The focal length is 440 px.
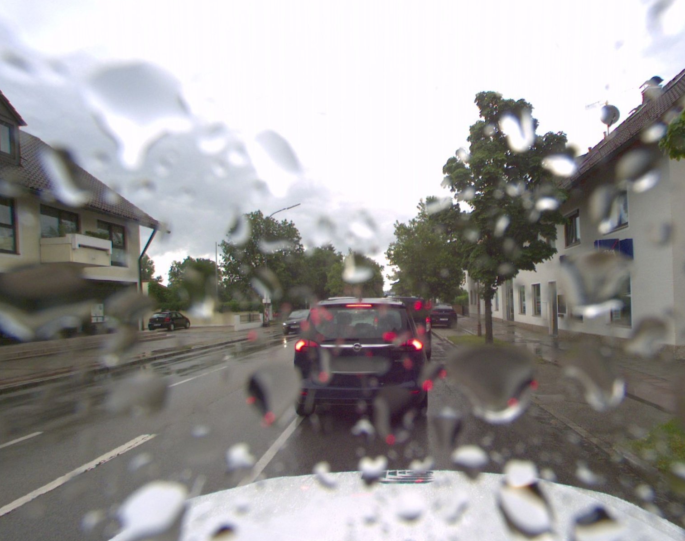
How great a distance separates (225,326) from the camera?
123 ft

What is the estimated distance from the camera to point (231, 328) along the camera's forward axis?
111ft

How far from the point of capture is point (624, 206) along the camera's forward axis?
40.4 ft

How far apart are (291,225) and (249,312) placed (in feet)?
36.6

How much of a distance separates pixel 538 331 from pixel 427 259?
20.4m

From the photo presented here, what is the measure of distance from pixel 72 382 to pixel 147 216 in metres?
17.5

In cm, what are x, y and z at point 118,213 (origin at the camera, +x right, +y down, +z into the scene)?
(-1075, -267, 2327)

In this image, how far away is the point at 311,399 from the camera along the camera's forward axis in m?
5.36

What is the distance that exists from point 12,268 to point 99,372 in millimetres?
8263

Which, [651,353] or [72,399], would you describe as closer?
[72,399]

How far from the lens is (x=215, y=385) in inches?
352

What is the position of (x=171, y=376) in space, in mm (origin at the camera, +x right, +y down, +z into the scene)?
(-3910, 2481, 10596)

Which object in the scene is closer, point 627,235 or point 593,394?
point 593,394

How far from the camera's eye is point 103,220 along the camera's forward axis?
23.4m

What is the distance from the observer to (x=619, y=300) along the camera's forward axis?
41.0 feet

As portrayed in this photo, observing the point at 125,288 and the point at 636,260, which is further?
the point at 125,288

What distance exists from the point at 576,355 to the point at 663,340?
212cm

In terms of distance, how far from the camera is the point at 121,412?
6.88m

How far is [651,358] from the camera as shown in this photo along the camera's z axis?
1043 cm

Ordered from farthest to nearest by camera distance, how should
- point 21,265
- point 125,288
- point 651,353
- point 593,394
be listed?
point 125,288 → point 21,265 → point 651,353 → point 593,394

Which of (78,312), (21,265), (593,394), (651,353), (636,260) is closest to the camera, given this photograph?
(593,394)

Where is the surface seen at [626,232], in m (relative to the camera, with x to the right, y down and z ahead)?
(8.21, -1.10, 11.88)

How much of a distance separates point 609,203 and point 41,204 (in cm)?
2170
